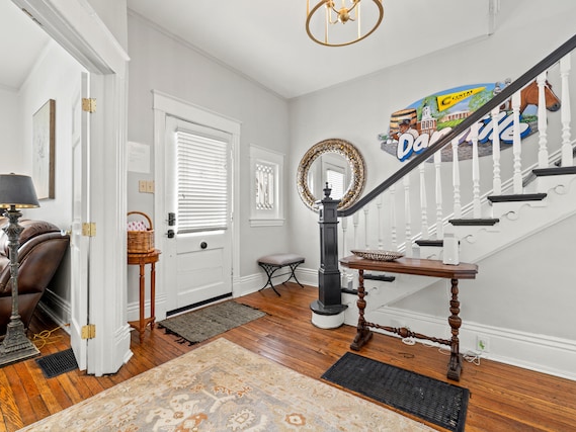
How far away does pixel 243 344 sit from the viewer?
232 centimetres

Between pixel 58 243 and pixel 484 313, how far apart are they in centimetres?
374

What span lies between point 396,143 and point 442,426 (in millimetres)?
3037

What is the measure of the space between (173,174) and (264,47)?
185 centimetres

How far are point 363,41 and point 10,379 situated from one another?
14.2ft

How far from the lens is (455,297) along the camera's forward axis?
198 cm

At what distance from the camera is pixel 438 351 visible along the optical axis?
2.27 metres

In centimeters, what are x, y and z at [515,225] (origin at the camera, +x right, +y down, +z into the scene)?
(167, 7, 209)

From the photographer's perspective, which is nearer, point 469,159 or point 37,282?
point 37,282

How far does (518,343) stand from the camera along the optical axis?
2.09m

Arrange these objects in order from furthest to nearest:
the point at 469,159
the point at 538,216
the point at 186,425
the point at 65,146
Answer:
the point at 469,159 → the point at 65,146 → the point at 538,216 → the point at 186,425

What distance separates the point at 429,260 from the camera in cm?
227

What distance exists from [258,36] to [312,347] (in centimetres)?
323

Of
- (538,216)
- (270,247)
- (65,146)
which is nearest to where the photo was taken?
(538,216)

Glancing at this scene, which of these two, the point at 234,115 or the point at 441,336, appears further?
the point at 234,115

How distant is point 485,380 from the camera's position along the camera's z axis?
1881 millimetres

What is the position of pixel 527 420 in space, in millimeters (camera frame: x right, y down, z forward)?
(1277, 1093, 1524)

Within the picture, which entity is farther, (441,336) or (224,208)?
(224,208)

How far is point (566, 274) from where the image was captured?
1.99m

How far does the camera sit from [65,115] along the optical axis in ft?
8.77

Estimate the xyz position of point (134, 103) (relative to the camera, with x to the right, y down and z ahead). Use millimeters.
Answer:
(-1510, -1099, 2579)

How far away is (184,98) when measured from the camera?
3036 millimetres

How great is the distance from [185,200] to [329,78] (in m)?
2.70
